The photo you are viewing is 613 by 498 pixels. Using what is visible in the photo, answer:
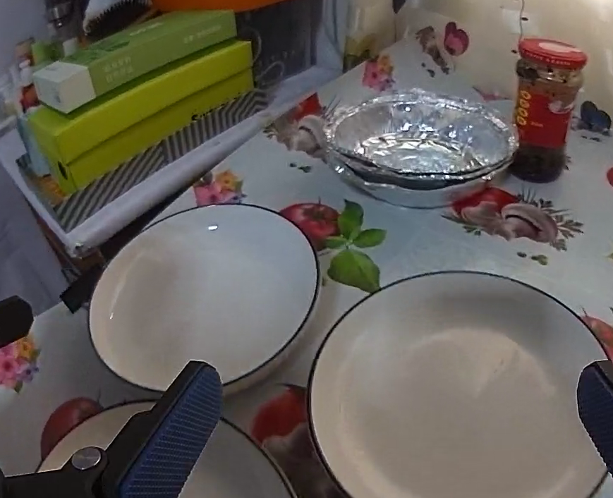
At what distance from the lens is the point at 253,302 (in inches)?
12.68

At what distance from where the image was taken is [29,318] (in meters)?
0.17

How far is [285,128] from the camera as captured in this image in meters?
0.46

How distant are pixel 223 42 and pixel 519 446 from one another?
53.4cm

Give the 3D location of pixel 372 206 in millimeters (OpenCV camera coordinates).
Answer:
(58, -38, 383)

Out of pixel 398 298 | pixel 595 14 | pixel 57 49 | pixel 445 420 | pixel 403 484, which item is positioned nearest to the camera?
pixel 403 484

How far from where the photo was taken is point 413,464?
213 mm

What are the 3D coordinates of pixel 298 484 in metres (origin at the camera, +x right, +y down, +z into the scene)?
(-0.010, 0.130, 0.217)

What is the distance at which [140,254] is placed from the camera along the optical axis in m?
0.34

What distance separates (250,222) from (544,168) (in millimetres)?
281

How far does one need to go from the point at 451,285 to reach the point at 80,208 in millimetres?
389

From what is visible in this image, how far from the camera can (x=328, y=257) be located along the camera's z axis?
34.3cm

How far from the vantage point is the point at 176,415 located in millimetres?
91

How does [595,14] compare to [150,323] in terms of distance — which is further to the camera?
[595,14]

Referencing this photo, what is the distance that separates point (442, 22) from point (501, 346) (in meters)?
0.45

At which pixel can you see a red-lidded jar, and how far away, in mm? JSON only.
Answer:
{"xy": [547, 107], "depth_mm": 331}

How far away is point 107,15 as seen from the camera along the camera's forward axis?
56.4cm

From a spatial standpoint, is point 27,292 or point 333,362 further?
point 27,292
